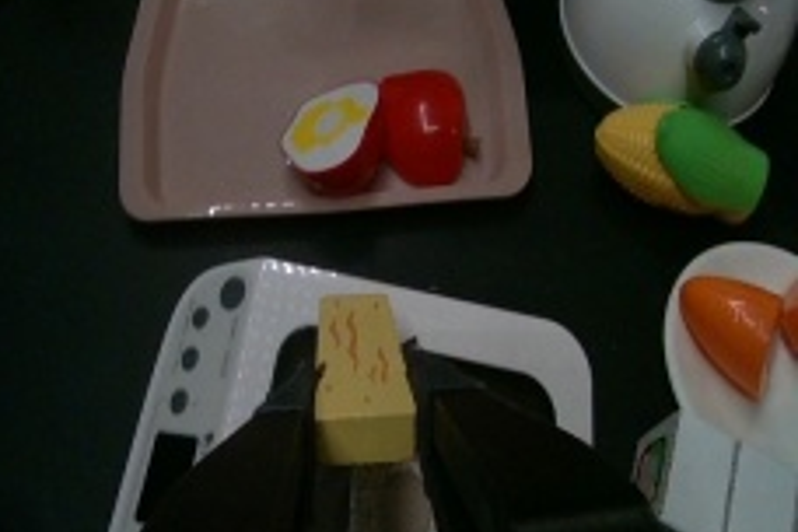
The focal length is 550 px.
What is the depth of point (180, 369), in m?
0.239
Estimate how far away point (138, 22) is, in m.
0.331
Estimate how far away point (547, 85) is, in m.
0.325
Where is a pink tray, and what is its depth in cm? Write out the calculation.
Location: (236, 57)
Opposite edges: (124, 93), (519, 68)
Apparent span = sqrt((519 - 124)^2 + (93 - 68)^2) = 396 px
Real span: about 22.7 cm
Distance = focal length * real span / apparent span = 550 * 22.7 / 396 = 31.5 cm
